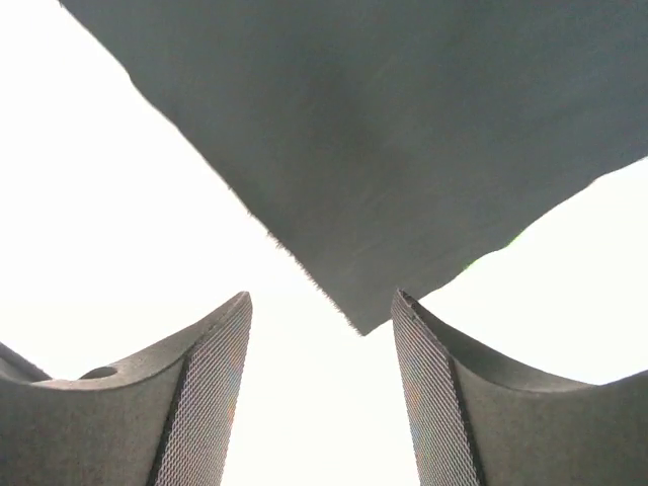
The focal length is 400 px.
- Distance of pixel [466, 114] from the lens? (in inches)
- 7.4 in
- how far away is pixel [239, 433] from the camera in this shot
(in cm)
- 30.9 cm
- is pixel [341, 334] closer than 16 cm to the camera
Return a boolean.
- false
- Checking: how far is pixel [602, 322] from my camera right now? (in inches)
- 9.8 in
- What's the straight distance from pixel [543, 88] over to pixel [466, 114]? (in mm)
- 35 mm
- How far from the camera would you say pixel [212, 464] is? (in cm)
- 9.8 cm
